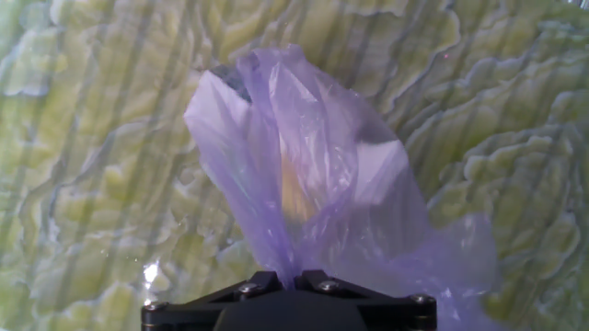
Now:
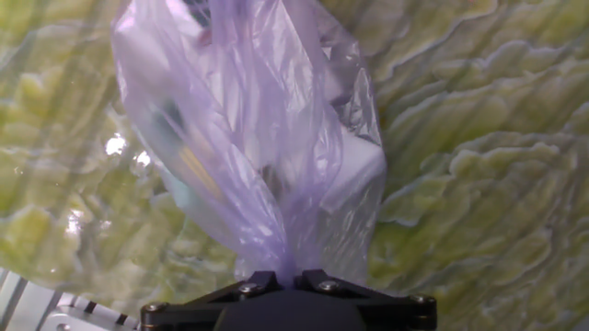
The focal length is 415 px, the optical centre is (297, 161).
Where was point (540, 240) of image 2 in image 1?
[566, 225]
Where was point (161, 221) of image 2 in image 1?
[228, 274]
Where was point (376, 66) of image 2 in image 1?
[379, 102]
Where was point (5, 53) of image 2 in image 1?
[92, 152]
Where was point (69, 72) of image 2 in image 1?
[142, 158]
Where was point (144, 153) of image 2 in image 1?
[206, 214]
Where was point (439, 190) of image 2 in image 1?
[462, 196]
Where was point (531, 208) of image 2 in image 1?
[547, 196]
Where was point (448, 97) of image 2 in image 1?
[444, 114]
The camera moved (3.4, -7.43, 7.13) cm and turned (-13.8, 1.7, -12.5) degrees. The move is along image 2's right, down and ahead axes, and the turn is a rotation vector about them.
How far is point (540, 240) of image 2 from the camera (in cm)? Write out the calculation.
Match in image 1: (566, 225)
Lens distortion: small
Corrected for the turn = (566, 225) rotated by (13.8, -1.7, 12.5) degrees = (534, 178)
Shift in y = 178 - 240 = -62 px
Pixels from centre = 178 - 161 = 17 px
Depth = (focal length · move down - pixels from centre · move ahead) / shift = (415 · (-7.43) - 17 · 7.13) / (-62) = (-3083.45 - 121.21) / (-62) = -3204.66 / (-62) = 51.7 cm
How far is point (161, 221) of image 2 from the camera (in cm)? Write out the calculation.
Match in image 1: (228, 274)
Lens distortion: small
Corrected for the turn = (228, 274) rotated by (13.8, -1.7, 12.5) degrees = (206, 154)
Shift in y = 154 - 221 = -67 px
Pixels from centre = 154 - 161 = -7 px
Depth = (focal length · move down - pixels from centre · move ahead) / shift = (415 · (-7.43) - (-7) · 7.13) / (-67) = (-3083.45 - (-49.91)) / (-67) = -3033.54 / (-67) = 45.3 cm
